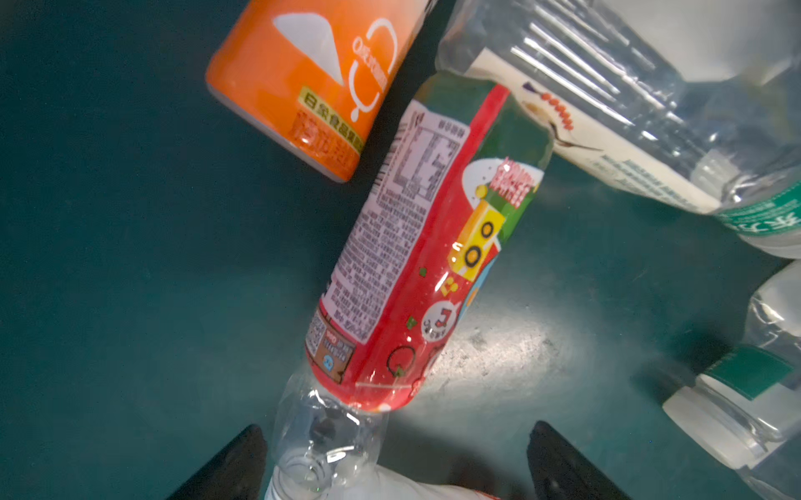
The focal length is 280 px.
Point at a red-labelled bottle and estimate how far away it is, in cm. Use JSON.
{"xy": [416, 259], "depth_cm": 10.0}
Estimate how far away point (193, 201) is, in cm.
14.9
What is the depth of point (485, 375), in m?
0.179
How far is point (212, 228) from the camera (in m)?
0.152
